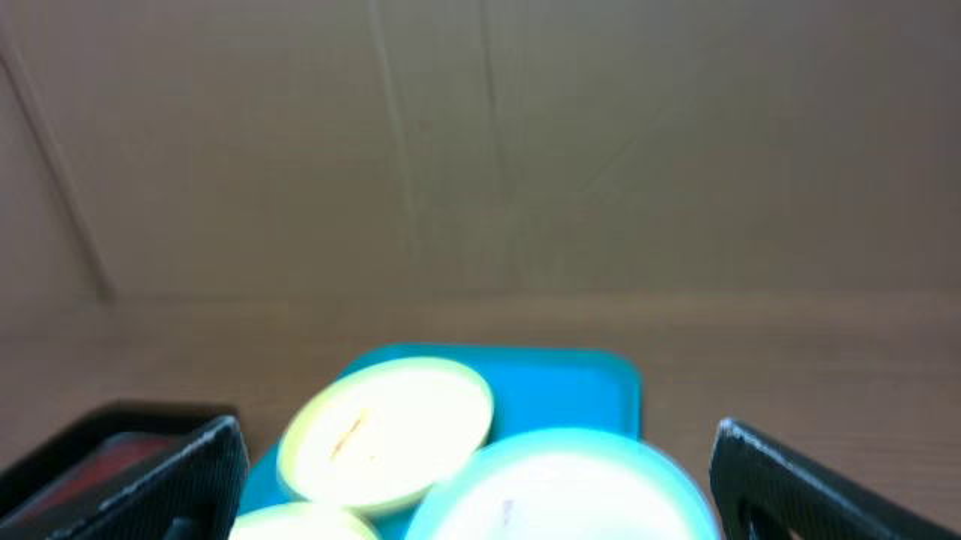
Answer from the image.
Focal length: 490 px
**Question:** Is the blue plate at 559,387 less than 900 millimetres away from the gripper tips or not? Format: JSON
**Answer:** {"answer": true}

